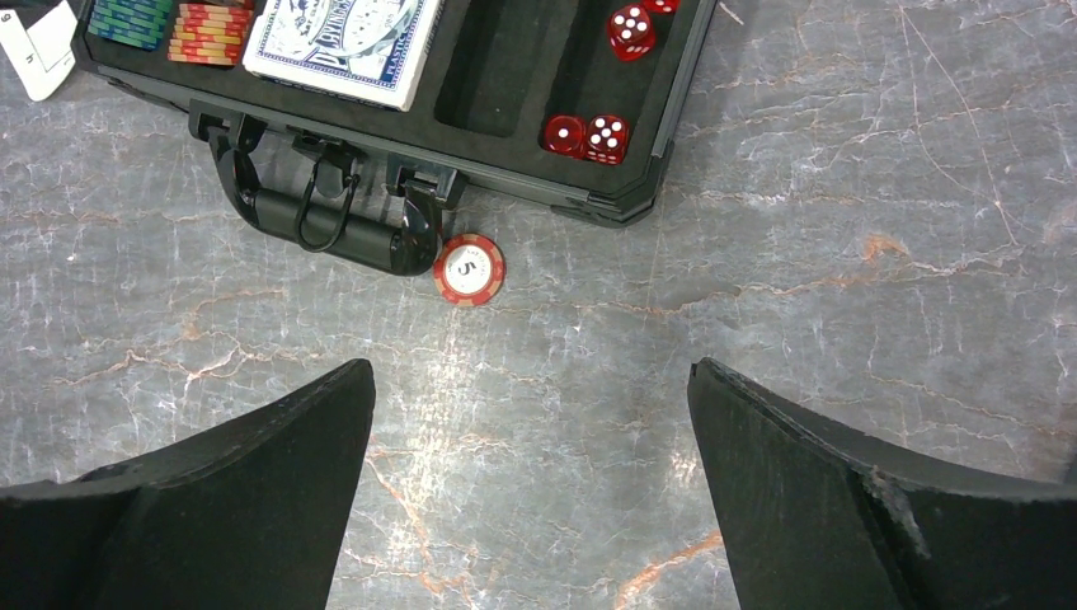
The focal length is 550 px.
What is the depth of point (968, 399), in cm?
25.1
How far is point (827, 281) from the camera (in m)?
0.267
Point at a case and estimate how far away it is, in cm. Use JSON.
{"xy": [525, 66], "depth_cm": 26.9}
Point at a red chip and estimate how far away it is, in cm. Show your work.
Location: (469, 267)
Opposite edges: (453, 303), (487, 239)
Apparent size = sqrt((487 - 453)^2 + (303 - 239)^2) = 72 px
Real size: about 3.9 cm
Distance from the camera = focal length * real size / apparent size = 550 * 3.9 / 72 = 29.8 cm
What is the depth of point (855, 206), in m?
0.267
